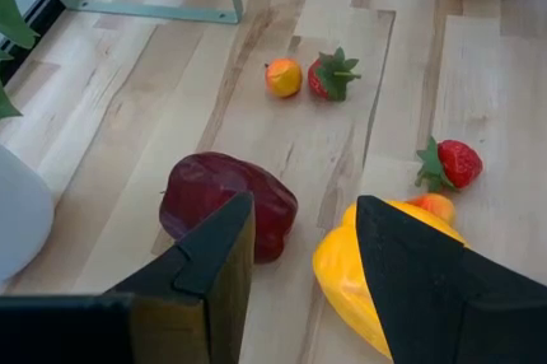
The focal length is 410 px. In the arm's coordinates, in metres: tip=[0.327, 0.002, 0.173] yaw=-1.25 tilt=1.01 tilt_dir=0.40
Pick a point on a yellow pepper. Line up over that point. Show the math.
Yellow pepper: pixel (342, 267)
Spot straight below the gripper: (319, 342)
Offset right in the image: about 0.014 m
Offset up in the image: about 0.022 m
Image right, in the arm's axes = (cos(yaw), sin(yaw)) = (cos(-1.25), sin(-1.25)) = (0.315, -0.949)
Image up, in the arm's axes = (-sin(yaw), cos(yaw)) = (0.949, 0.315)
Move = offset right * image right + offset up * image up = 0.014 * (0.315, -0.949) + 0.022 * (0.949, 0.315) = (0.025, -0.006) m
New position = tip + move = (0.327, 0.002) + (0.025, -0.006) = (0.352, -0.004) m
Length of the move = sqrt(0.025^2 + (-0.006)^2) = 0.026 m
Lined up already (within 0.02 m)? 0.026 >= 0.02, so no
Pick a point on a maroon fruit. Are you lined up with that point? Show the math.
Maroon fruit: pixel (204, 183)
Spot straight below the gripper: (319, 342)
Offset right in the image: about -0.061 m
Offset up in the image: about 0.074 m
Image right, in the arm's axes = (cos(yaw), sin(yaw)) = (cos(-1.25), sin(-1.25)) = (0.315, -0.949)
Image up, in the arm's axes = (-sin(yaw), cos(yaw)) = (0.949, 0.315)
Move = offset right * image right + offset up * image up = -0.061 * (0.315, -0.949) + 0.074 * (0.949, 0.315) = (0.051, 0.081) m
New position = tip + move = (0.327, 0.002) + (0.051, 0.081) = (0.378, 0.083) m
Length of the move = sqrt(0.051^2 + 0.081^2) = 0.096 m
Lined up (within 0.02 m)? 0.096 >= 0.02, so no
